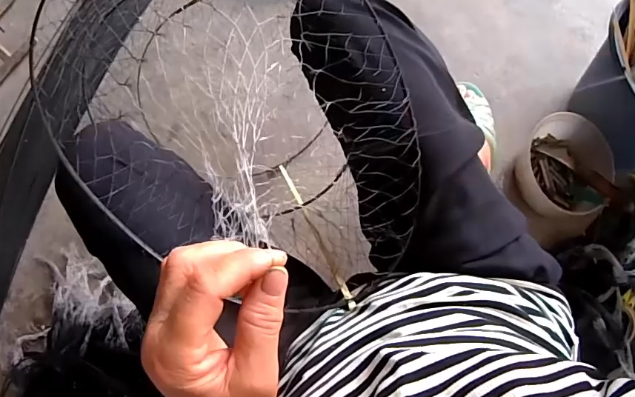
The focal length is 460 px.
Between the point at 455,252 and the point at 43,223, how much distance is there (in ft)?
2.862

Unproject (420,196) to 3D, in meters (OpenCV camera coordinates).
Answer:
(0.094, -0.003, 0.408)

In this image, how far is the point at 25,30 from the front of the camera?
97.4 cm

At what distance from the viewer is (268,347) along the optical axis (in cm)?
21.2

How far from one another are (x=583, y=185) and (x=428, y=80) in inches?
17.84

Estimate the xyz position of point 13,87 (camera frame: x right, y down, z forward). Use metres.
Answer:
(-0.755, -0.306, 0.953)

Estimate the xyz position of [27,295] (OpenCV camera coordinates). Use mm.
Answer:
(-642, 208, 854)

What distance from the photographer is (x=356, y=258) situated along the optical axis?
539mm

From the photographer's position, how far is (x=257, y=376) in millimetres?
206

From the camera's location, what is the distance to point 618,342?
61.7cm

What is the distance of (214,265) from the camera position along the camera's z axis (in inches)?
8.03

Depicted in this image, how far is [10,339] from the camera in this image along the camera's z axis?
82.6cm

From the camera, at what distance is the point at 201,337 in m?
0.198

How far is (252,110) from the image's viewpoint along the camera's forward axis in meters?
0.259
